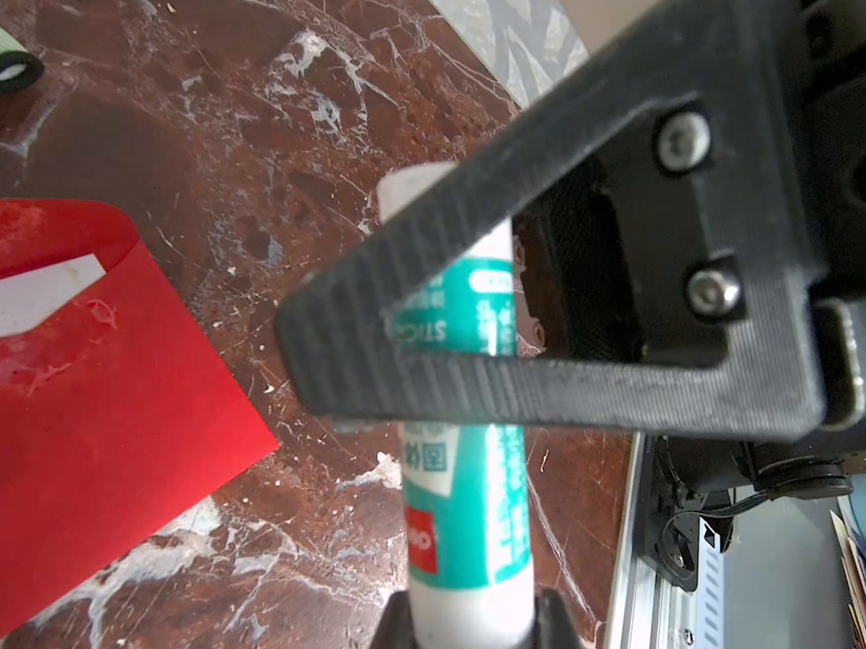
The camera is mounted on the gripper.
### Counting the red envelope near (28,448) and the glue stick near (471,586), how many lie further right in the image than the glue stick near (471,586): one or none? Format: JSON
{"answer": "none"}

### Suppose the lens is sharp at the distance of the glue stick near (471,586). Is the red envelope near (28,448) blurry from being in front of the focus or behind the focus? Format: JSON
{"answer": "behind the focus"}

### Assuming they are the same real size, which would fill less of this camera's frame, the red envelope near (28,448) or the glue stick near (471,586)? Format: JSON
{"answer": "the red envelope"}

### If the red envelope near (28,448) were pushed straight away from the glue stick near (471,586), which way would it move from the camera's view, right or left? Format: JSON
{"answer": "left"}

